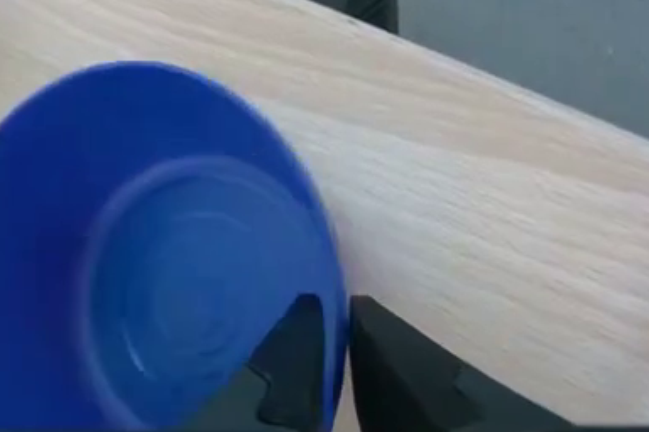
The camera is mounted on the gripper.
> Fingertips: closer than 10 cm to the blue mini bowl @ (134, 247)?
Yes
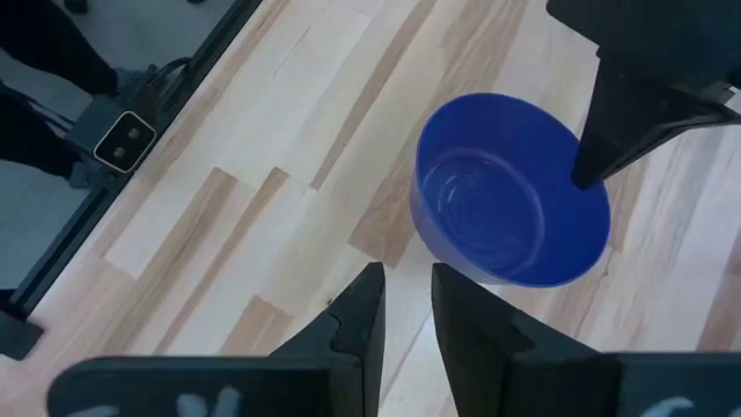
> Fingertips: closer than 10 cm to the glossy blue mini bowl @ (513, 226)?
No
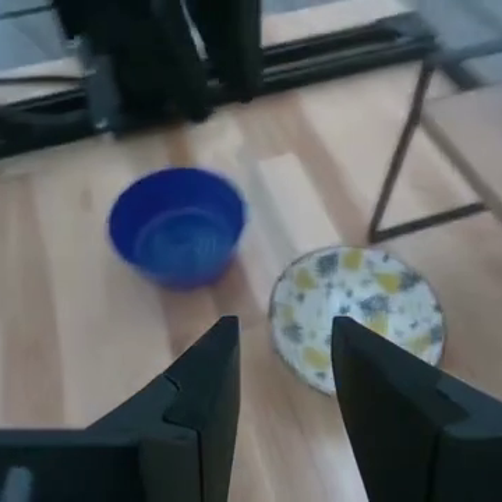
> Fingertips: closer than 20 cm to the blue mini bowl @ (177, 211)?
No
